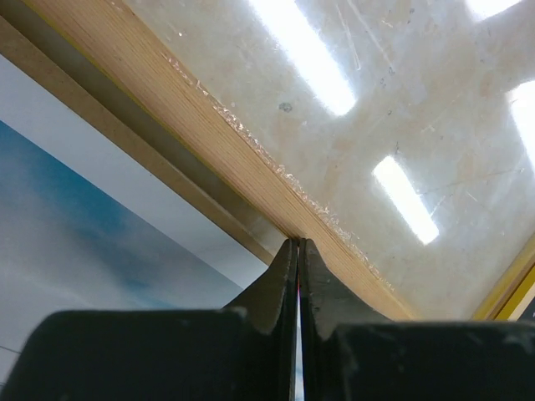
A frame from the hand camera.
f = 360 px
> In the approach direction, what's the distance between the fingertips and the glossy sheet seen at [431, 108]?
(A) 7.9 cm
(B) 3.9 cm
(A) 7.9 cm
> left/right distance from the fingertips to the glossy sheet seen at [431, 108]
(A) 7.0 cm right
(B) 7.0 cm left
(A) 7.0 cm right
